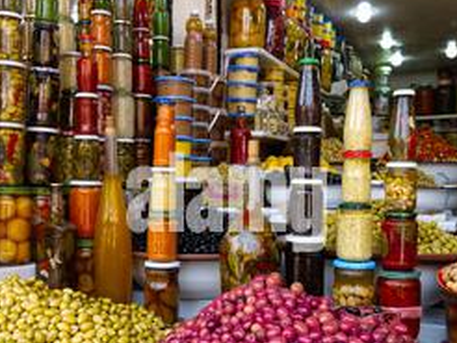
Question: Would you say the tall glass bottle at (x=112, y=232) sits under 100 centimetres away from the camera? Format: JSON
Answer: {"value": false}

